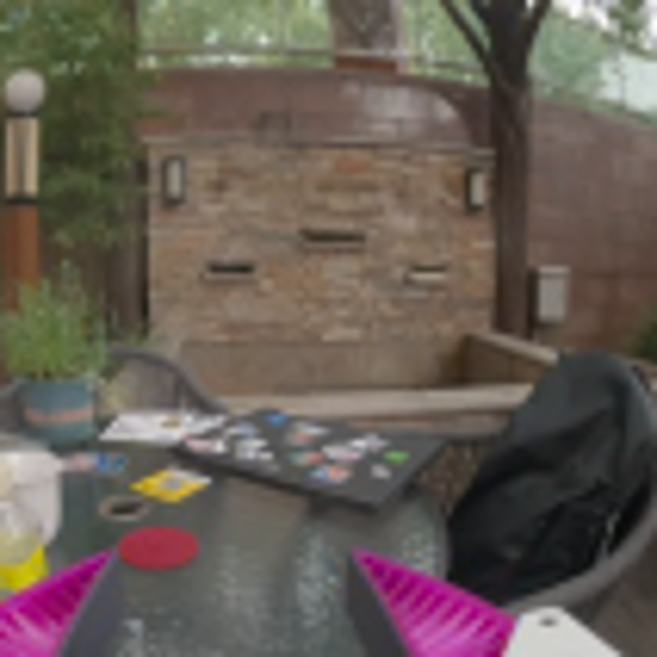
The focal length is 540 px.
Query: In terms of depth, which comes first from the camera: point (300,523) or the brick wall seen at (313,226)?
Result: point (300,523)
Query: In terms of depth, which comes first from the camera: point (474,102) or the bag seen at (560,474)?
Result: the bag seen at (560,474)
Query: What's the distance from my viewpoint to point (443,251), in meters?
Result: 3.668 m
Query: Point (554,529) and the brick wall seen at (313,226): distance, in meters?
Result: 2.999 m
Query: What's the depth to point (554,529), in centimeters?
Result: 58.6 cm
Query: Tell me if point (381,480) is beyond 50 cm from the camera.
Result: yes
